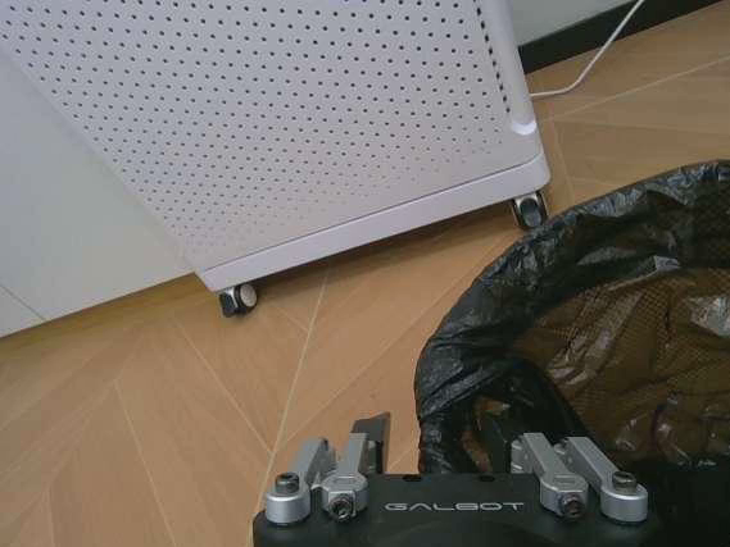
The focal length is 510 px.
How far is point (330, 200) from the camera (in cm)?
68.6
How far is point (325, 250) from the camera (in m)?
0.747
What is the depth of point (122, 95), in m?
0.598
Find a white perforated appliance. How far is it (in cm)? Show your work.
Pixel: (289, 133)
Opposite edges: (93, 147), (542, 147)
Size in the image = 542 − 93 = 449 px
True size ≈ 57.6 cm
Distance from the camera = focal length × true size / size in the image = 510 × 57.6 / 449 = 65.4 cm
